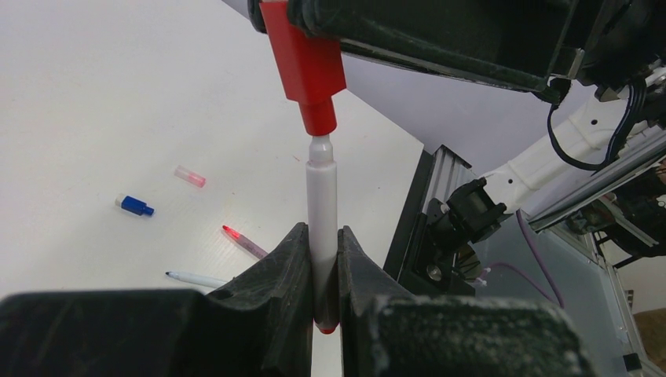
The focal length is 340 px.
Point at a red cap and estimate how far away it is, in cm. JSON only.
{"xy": [309, 58], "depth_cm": 8.3}
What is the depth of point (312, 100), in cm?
8.6
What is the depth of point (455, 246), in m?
0.581
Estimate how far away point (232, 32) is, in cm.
71.4
